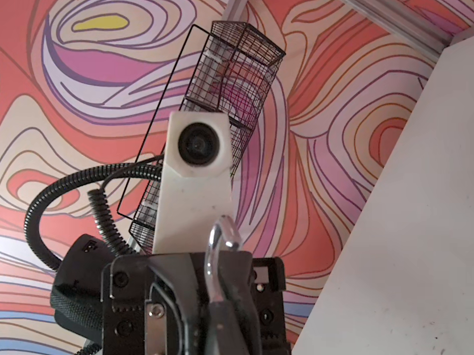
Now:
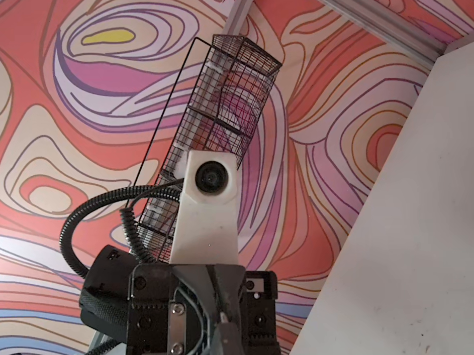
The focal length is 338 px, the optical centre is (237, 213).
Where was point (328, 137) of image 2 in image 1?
[330, 131]
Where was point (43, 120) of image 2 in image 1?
[32, 111]
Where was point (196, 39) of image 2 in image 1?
[194, 26]
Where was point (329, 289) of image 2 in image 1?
[331, 288]
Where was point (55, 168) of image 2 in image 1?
[44, 162]
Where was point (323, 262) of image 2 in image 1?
[325, 260]
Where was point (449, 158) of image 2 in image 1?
[460, 152]
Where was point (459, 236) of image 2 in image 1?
out of view
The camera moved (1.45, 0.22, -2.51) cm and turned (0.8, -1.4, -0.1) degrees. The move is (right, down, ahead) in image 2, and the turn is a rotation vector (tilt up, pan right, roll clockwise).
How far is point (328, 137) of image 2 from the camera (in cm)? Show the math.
In image 1: (330, 131)
Lens distortion: small, but non-square pixels can throw off triangulation
Depth by eye ≈ 70.5 cm
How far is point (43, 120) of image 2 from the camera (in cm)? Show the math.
In image 1: (32, 111)
Lens distortion: small, but non-square pixels can throw off triangulation
Depth by eye ≈ 67.0 cm
